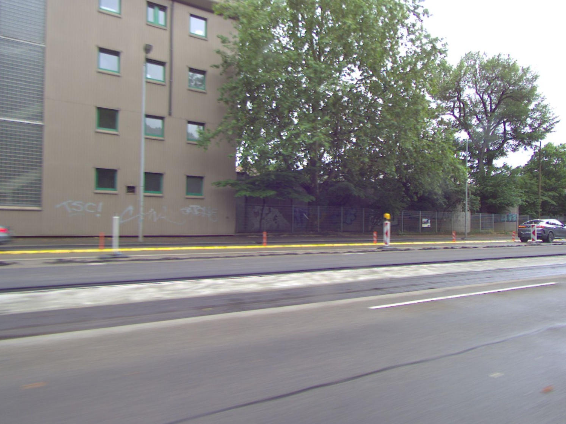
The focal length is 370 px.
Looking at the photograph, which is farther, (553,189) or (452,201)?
(553,189)

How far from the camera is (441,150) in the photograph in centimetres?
2914

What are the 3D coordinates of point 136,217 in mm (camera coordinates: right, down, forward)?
(-9555, 365, 24576)

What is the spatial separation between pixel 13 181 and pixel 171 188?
8777mm

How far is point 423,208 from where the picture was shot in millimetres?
40829

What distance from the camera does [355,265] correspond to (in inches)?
437

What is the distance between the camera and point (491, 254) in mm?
14452

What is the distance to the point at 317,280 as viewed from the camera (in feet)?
28.7

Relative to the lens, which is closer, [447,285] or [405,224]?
[447,285]

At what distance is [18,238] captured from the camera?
16.0m

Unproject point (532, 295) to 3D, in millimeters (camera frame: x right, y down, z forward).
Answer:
(4900, 1581, 7128)

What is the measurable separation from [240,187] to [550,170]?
48100mm

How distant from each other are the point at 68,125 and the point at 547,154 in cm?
5668

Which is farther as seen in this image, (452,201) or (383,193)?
(452,201)

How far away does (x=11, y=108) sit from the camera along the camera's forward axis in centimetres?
2162

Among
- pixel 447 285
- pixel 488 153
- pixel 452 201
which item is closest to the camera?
pixel 447 285

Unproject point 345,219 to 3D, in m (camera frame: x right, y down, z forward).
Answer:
(6.08, 0.70, 36.26)

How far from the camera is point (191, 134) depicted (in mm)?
29770

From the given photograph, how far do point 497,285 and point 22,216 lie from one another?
2389cm

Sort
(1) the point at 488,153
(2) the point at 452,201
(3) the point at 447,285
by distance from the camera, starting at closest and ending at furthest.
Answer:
(3) the point at 447,285
(2) the point at 452,201
(1) the point at 488,153

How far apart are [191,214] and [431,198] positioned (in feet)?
89.9

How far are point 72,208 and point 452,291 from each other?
22.5m

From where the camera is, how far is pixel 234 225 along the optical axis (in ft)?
98.4
